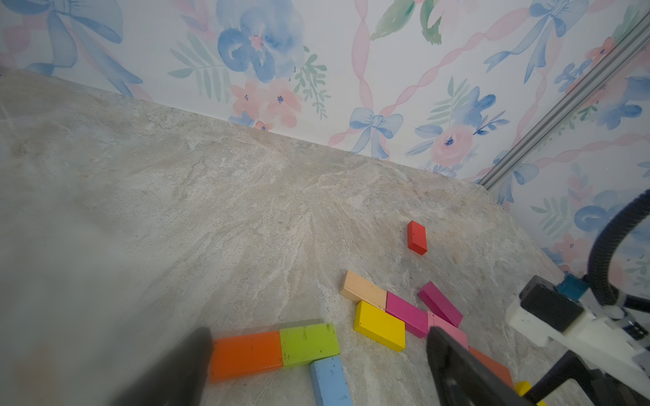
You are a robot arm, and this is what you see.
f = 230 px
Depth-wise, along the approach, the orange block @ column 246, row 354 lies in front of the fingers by 6 cm.
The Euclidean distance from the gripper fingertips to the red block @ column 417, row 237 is 35 cm.
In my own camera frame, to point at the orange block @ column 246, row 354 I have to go down.
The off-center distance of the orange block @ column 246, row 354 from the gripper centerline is 6 cm left.
